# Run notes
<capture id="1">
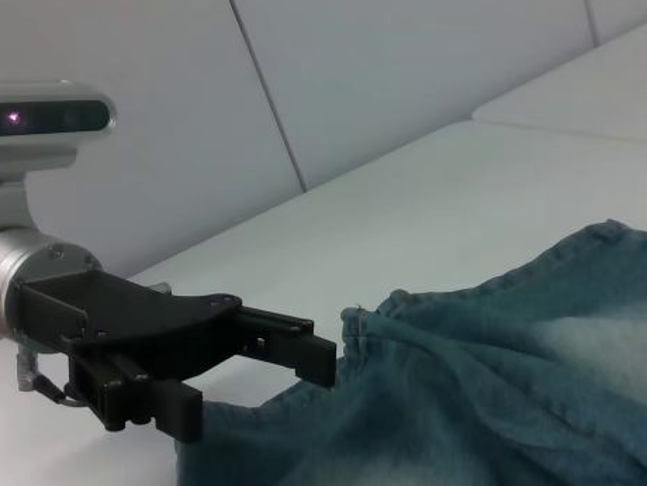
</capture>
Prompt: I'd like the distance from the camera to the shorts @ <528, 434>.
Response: It's about 0.391m away.

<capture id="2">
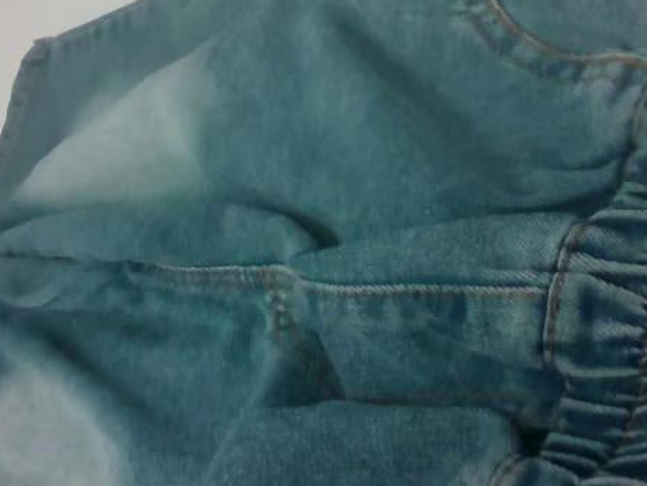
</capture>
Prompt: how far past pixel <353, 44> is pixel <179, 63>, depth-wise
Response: I'd say 0.075m.

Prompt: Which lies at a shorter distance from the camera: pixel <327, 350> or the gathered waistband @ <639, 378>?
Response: Looks like the gathered waistband @ <639, 378>.

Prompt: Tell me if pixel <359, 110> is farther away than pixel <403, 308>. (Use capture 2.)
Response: Yes.

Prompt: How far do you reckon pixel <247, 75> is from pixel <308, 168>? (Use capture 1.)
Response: Estimated: 0.120m.

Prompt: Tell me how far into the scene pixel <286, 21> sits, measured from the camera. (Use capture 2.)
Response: 0.368m.

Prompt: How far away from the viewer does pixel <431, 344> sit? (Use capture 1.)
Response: Roughly 0.476m.

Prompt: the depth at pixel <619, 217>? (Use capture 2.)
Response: Somewhere near 0.233m.

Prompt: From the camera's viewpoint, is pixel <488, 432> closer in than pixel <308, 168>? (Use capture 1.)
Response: Yes.

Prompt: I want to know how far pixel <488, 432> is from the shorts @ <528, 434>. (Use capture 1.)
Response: 0.024m or so.

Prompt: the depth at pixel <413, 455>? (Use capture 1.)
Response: Its depth is about 0.432m.

